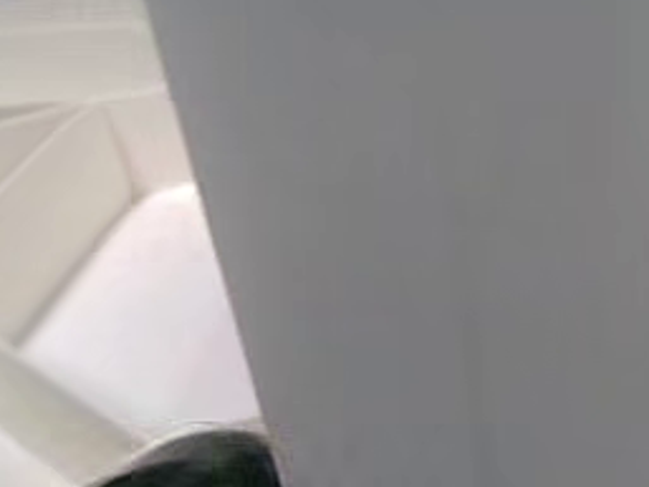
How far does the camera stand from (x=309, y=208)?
55mm

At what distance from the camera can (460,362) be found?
54 millimetres

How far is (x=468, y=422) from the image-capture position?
0.055m

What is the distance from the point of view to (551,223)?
5.1 cm

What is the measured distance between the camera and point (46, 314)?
295mm

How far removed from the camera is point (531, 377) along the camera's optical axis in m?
0.053

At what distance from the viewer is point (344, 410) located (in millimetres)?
60

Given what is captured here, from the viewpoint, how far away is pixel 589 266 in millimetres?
51

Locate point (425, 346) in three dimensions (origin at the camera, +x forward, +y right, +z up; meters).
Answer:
(0.054, 0.005, -0.006)

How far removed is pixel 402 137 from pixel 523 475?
0.065 ft

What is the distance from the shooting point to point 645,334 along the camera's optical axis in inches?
2.02

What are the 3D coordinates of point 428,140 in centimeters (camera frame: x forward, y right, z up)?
(5.1, 0.5, 0.5)

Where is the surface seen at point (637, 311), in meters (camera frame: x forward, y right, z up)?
(0.051, 0.016, -0.003)
